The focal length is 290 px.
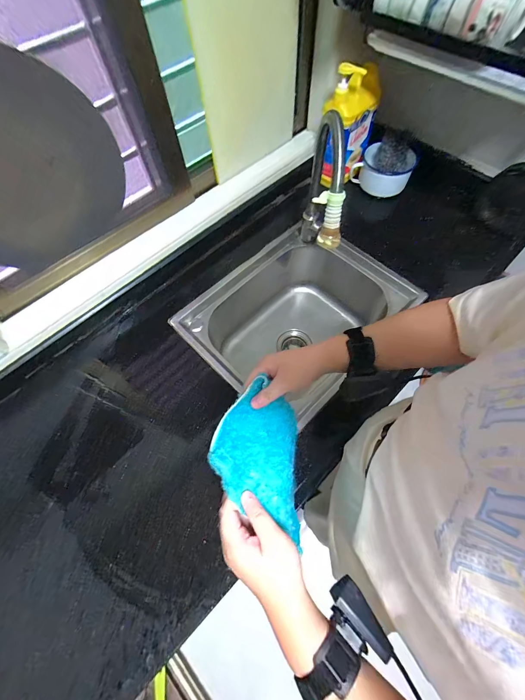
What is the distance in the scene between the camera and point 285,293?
3.251 feet

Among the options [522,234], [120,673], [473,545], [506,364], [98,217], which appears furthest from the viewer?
[522,234]

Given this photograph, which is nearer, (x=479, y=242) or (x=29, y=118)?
(x=29, y=118)

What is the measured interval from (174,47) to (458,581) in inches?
50.77

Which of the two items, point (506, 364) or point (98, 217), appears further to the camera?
point (98, 217)

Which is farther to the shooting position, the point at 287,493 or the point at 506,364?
the point at 287,493

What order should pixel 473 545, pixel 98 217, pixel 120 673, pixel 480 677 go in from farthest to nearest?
pixel 98 217, pixel 120 673, pixel 473 545, pixel 480 677

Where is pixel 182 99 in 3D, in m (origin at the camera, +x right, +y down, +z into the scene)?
(-0.284, -0.896, 1.052)

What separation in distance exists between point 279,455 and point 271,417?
5.2 centimetres

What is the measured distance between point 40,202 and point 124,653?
84.9cm

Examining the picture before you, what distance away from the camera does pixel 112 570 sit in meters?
0.504

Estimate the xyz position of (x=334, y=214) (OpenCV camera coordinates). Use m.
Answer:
(0.133, -0.251, 0.545)

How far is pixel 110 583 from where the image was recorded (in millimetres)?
493

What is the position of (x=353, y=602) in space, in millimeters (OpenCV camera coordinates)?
(97, 269, 313)

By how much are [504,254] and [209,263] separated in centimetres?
85.4

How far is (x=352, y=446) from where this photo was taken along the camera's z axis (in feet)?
1.533

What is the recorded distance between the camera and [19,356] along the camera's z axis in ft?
2.065

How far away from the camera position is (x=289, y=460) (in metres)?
0.407

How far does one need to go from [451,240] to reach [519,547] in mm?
897

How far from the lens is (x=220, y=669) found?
1146 mm

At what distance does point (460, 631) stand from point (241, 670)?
1.483 m

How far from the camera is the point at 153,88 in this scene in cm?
54.1

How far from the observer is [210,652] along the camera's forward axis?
117.2cm
